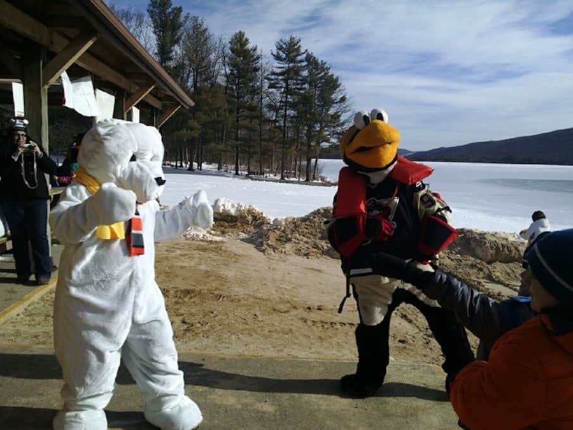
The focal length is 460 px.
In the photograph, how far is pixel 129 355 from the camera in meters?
2.32

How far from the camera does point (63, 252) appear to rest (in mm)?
2237

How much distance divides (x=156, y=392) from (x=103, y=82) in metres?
7.94

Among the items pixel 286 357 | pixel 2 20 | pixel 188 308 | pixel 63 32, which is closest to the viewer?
pixel 286 357

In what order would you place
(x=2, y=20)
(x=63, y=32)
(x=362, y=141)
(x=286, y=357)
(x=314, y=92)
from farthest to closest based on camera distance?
(x=314, y=92) → (x=63, y=32) → (x=2, y=20) → (x=286, y=357) → (x=362, y=141)

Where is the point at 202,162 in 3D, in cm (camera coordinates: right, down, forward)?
(-781, -495, 4300)

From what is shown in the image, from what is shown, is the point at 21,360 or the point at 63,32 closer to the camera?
the point at 21,360

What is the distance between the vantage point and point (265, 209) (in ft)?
45.5

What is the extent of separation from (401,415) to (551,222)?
13.8 m

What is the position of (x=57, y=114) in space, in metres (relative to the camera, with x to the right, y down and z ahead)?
(-13.69, -6.03, 27.80)

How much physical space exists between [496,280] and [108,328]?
7476mm

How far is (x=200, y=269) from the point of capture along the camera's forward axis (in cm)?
683

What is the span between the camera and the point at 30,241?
16.4 feet

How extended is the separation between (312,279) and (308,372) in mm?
3958

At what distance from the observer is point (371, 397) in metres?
2.82

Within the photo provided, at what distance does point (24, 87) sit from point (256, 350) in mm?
3764

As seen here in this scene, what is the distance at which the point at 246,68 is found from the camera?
1358 inches

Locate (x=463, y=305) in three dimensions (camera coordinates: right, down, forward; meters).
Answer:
(0.67, 0.34, 1.71)

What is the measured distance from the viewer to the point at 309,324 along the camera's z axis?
4.78 m

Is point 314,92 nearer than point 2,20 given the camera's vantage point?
No

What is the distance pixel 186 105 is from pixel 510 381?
10756 mm

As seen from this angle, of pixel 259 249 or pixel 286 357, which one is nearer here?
pixel 286 357

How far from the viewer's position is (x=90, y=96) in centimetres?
715
